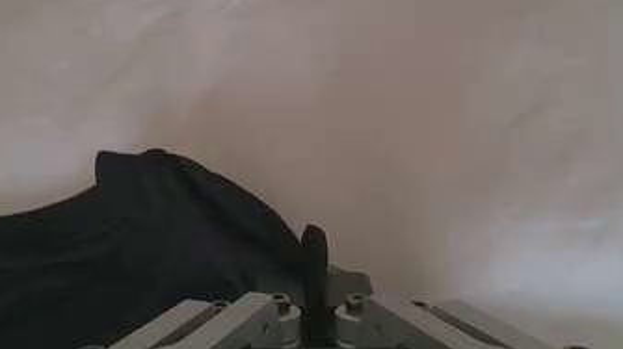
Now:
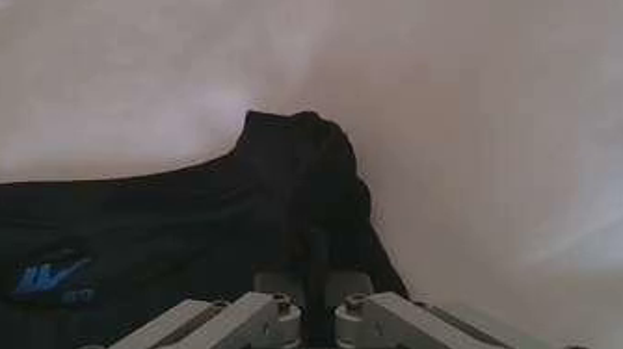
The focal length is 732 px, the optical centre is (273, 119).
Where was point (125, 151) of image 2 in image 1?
[20, 191]
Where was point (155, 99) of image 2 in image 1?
[54, 139]
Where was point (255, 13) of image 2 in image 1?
[156, 57]
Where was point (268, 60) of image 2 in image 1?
[161, 103]
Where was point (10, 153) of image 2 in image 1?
out of view
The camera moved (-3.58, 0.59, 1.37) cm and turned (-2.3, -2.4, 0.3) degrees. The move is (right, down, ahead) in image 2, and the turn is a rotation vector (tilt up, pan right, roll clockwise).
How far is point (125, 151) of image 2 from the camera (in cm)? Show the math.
Match in image 1: (20, 191)
Lens distortion: small
Without the rotation = (20, 191) rotated by (2.3, 2.4, -0.3) degrees = (55, 162)
Shift in x = 55 - 125 = -70 px
Pixels from centre = 55 - 273 = -218 px
Depth = (focal length * move right - pixels from centre * move ahead) / shift = (732 * (-3.58) - (-218) * 1.37) / (-70) = (-2620.56 - (-298.66)) / (-70) = -2321.9 / (-70) = 33.2 cm
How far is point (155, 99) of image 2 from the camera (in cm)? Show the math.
Match in image 1: (54, 139)
Lens distortion: small
Without the rotation = (54, 139) rotated by (2.3, 2.4, -0.3) degrees = (87, 111)
Shift in x = 87 - 155 = -68 px
Pixels from centre = 87 - 273 = -186 px
Depth = (focal length * move right - pixels from centre * move ahead) / shift = (732 * (-3.58) - (-186) * 1.37) / (-68) = (-2620.56 - (-254.82)) / (-68) = -2365.74 / (-68) = 34.8 cm
